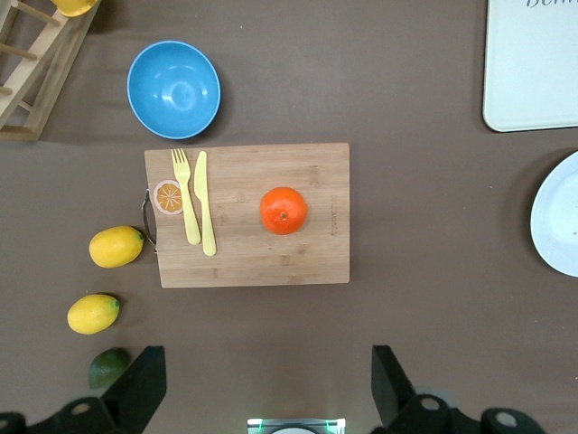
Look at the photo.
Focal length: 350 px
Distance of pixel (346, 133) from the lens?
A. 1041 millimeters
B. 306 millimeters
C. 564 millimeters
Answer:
C
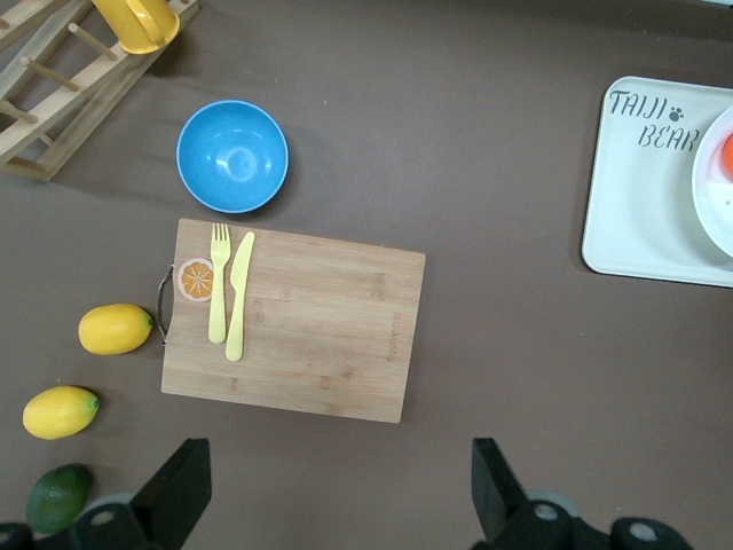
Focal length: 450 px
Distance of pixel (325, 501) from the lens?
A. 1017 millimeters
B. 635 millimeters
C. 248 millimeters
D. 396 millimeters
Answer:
B
